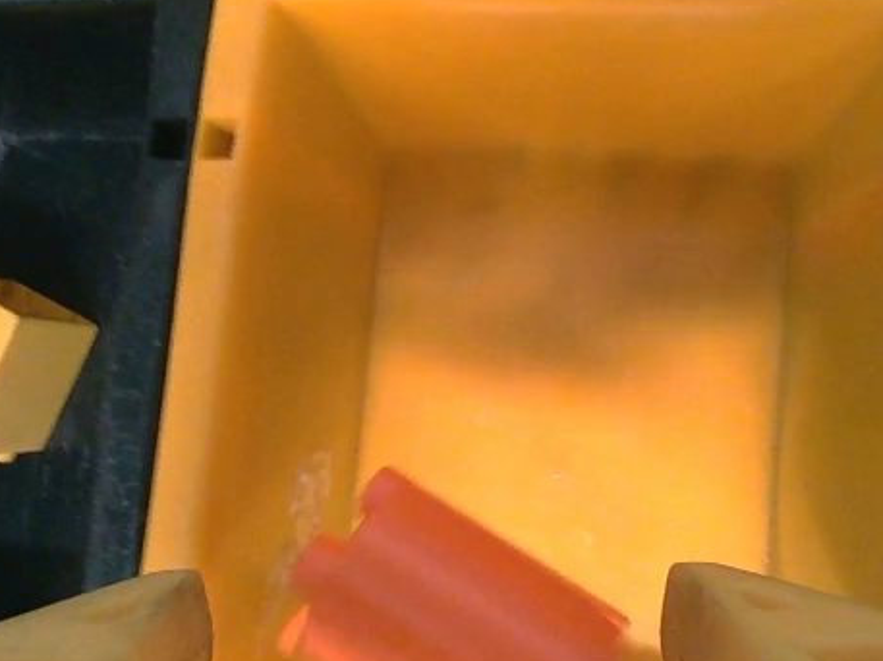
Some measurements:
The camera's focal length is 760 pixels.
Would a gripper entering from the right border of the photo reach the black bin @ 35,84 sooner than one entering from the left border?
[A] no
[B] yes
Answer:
A
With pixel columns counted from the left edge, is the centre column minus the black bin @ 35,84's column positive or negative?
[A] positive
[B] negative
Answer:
A
